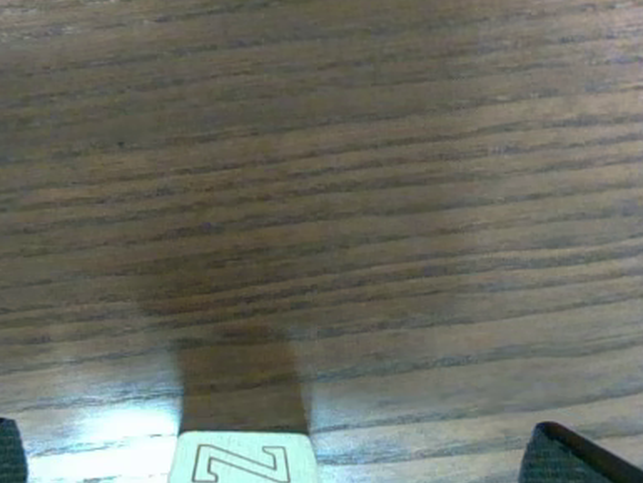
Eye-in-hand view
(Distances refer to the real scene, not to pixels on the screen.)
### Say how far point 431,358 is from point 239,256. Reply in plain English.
Somewhere around 5.1 centimetres.

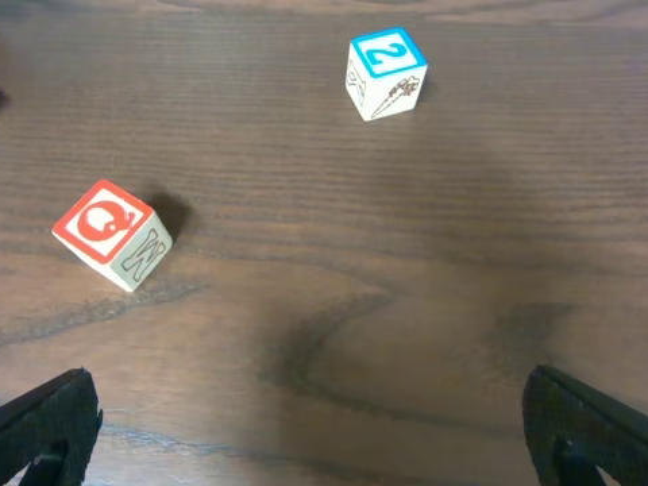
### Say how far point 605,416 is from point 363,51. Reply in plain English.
Somewhere around 18.7 centimetres.

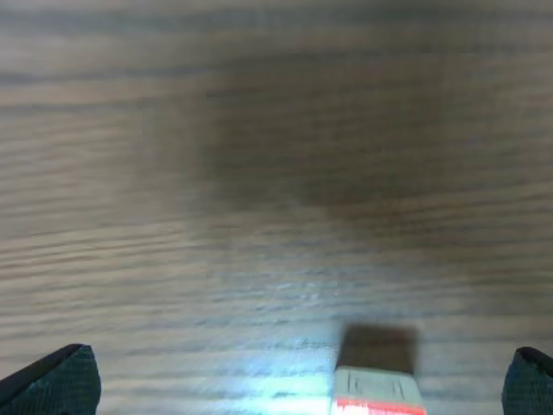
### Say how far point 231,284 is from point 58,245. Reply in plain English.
Somewhere around 7.6 centimetres.

